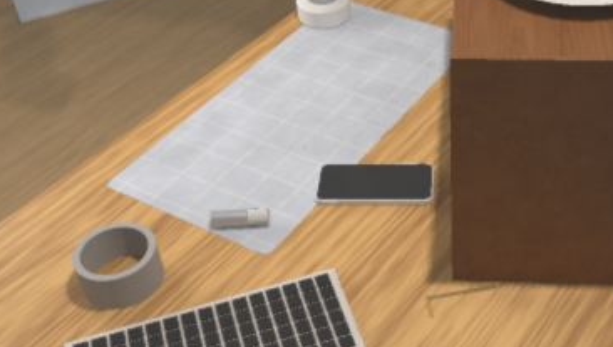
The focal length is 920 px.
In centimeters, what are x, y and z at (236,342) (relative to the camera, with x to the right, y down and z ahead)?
(-7.2, 18.0, 99.7)

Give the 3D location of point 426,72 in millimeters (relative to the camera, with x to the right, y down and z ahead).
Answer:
(179, -151, 1365)

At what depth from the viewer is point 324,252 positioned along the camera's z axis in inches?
43.59

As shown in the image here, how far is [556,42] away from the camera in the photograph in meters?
0.853

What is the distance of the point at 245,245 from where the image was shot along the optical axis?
3.710 feet

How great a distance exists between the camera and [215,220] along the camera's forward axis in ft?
3.762

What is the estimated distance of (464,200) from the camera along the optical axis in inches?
37.91

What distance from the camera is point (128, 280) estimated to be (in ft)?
3.457

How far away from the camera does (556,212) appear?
954 millimetres

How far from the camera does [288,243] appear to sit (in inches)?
44.29
